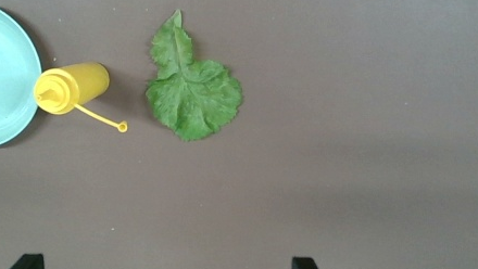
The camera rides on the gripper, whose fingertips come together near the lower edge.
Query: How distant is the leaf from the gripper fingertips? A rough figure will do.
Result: 0.41 m.
